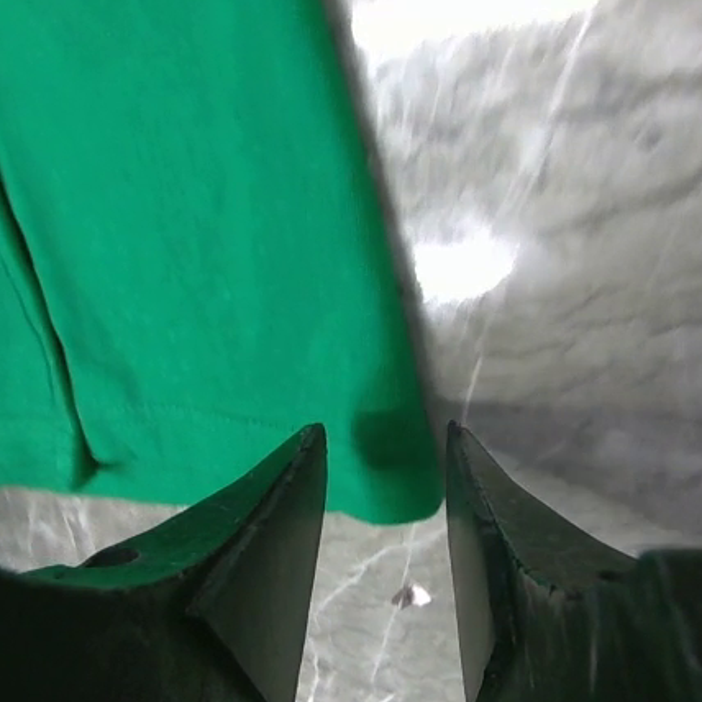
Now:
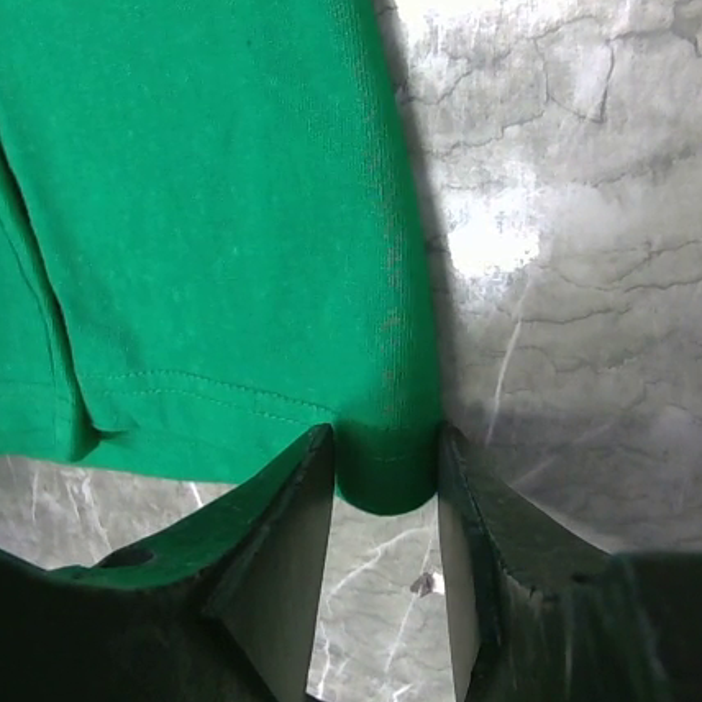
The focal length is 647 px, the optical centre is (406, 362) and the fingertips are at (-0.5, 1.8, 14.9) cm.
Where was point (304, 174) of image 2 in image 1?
[288, 227]
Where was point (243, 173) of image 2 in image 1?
[233, 226]
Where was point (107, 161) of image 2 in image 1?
[108, 215]
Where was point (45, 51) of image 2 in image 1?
[50, 117]
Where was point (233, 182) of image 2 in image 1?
[224, 234]
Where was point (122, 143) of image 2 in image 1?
[122, 200]
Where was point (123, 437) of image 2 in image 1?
[121, 466]
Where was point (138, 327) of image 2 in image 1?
[136, 364]
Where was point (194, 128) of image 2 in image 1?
[188, 187]
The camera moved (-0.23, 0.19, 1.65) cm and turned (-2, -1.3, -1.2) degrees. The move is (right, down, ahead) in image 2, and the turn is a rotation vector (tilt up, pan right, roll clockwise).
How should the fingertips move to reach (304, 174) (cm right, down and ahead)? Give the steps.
Match in image 1: (288, 227)
Lens distortion: small
Without the rotation = (288, 227) rotated by (2, 1.3, 1.2) degrees = (305, 202)
Disparity in y = 202 - 174 = 28 px
Pixels from centre = 202 - 362 = -160 px
Depth = (focal length · move down - pixels from centre · move ahead) / disparity = (647 · 0.19 - (-160) · 1.65) / 28 = (122.93 - (-264)) / 28 = 386.93 / 28 = 13.8 cm
Right of the camera = (x - centre x) · depth / focal length = (304 - 406) · 13.8 / 647 = -2.2 cm
Down from the camera = (y - centre y) · depth / focal length = (174 - 362) · 13.8 / 647 = -4.0 cm
Offset = (right, down, depth) - fingertips = (-2.2, -4.0, 13.8) - (-0.5, 1.8, 14.9) = (-1.7, -5.8, -1.1) cm
Between the fingers? no
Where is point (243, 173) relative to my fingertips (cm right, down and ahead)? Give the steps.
Match in image 1: (233, 226)
Lens distortion: small
Without the rotation = (233, 226) rotated by (2, 1.3, 1.2) degrees = (250, 200)
Disparity in y = 200 - 173 = 27 px
Pixels from centre = 200 - 362 = -162 px
Depth = (focal length · move down - pixels from centre · move ahead) / disparity = (647 · 0.19 - (-162) · 1.65) / 27 = (122.93 - (-267.3)) / 27 = 390.23 / 27 = 14.5 cm
Right of the camera = (x - centre x) · depth / focal length = (243 - 406) · 14.5 / 647 = -3.7 cm
Down from the camera = (y - centre y) · depth / focal length = (173 - 362) · 14.5 / 647 = -4.2 cm
Offset = (right, down, depth) - fingertips = (-3.7, -4.2, 14.5) - (-0.5, 1.8, 14.9) = (-3.2, -6.0, -0.4) cm
Between the fingers? no
